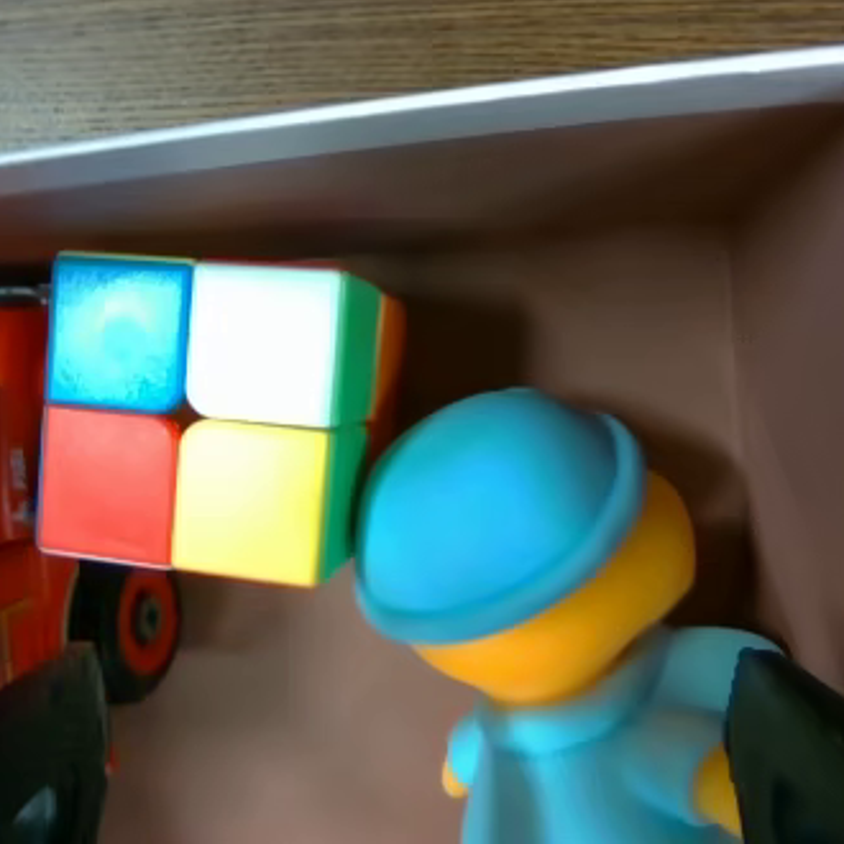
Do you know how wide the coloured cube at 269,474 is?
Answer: 27 mm
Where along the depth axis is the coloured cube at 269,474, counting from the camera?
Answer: 127 mm
